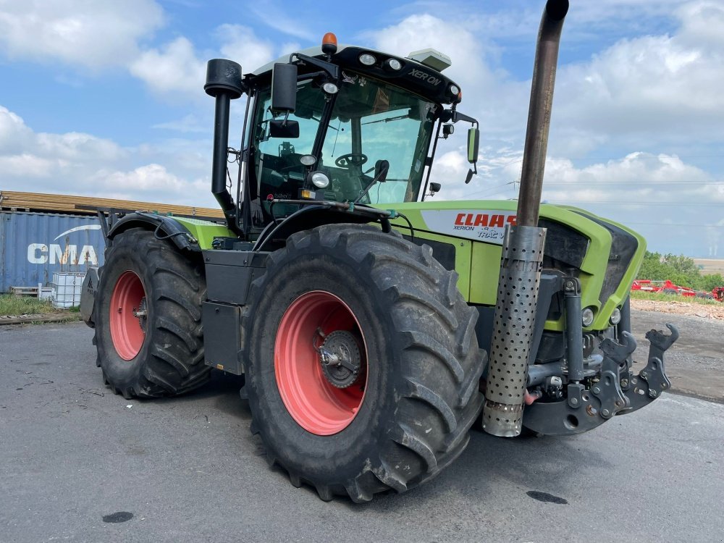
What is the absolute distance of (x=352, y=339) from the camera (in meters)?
3.46

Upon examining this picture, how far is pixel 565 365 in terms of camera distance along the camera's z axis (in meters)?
3.26

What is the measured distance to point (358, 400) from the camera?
369cm

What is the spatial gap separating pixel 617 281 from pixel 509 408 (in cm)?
124

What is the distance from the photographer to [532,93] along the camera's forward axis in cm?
297

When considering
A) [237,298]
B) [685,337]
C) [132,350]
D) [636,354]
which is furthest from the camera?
[685,337]

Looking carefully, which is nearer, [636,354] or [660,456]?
[660,456]

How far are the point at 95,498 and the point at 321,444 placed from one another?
126 cm

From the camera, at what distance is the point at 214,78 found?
181 inches

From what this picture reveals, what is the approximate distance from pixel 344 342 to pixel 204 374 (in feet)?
6.26

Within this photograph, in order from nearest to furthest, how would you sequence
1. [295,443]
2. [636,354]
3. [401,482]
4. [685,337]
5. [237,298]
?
[401,482] < [295,443] < [237,298] < [636,354] < [685,337]

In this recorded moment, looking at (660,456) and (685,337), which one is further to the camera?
(685,337)

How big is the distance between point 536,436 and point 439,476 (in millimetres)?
1294

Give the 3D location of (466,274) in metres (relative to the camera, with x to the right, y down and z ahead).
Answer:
(0.66, 0.02, 3.60)

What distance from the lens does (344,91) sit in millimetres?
4203

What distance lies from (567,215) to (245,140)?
2.79 metres

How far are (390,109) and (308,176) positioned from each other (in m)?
0.91

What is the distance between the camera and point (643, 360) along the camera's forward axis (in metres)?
8.22

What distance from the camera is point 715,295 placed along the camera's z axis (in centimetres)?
2325

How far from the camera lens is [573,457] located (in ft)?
13.6

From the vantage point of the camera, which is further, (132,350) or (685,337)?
(685,337)

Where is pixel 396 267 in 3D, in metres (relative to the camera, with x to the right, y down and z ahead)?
(0.18, -0.02, 2.97)

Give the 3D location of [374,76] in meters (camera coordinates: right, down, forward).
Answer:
(0.09, -1.45, 4.24)
